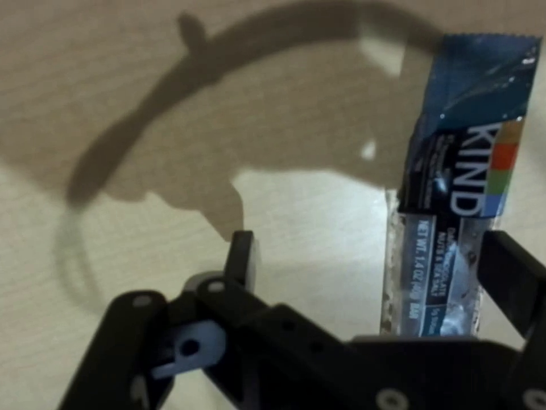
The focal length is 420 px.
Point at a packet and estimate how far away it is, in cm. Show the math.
Position in the image: (467, 134)
Edges: (404, 172), (505, 195)
Apparent size = √((505 - 404)² + (195 - 172)²) = 104 px
True size ≈ 3.7 cm
Depth = focal length · true size / apparent size = 420 · 3.7 / 104 = 14.9 cm
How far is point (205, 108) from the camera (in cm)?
15.3
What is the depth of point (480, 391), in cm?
8.2
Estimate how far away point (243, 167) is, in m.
0.16
